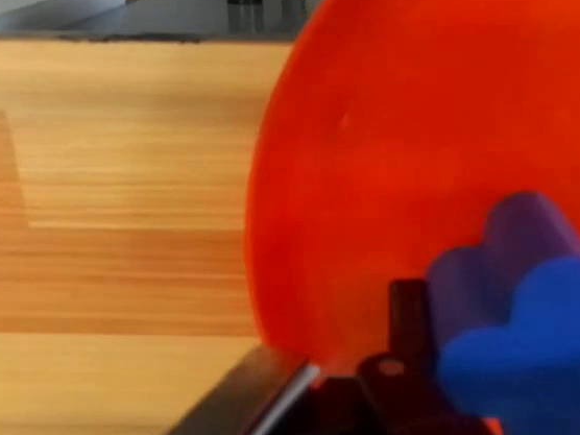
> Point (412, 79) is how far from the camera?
6.6 inches.
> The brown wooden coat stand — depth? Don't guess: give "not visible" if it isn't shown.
not visible
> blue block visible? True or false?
True.
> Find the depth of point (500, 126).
6.7 inches.
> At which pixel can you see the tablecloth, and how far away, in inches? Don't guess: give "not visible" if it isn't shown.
not visible
